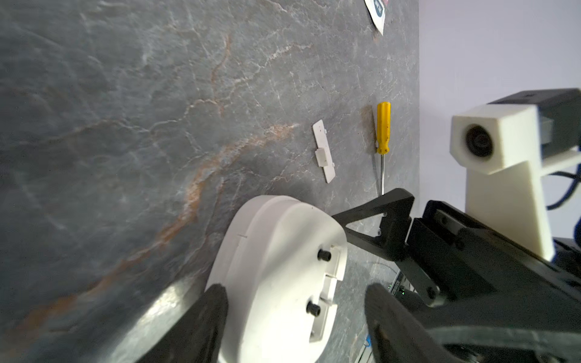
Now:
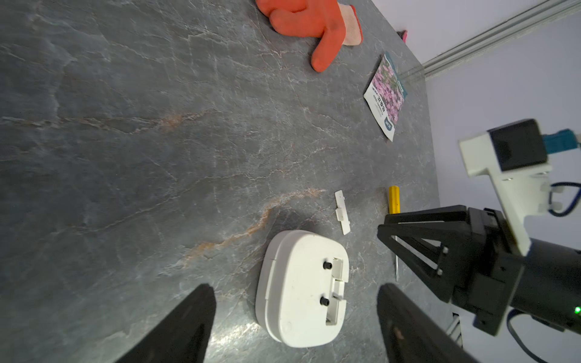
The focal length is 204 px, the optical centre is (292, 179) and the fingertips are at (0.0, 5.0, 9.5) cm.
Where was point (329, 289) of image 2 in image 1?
[319, 289]
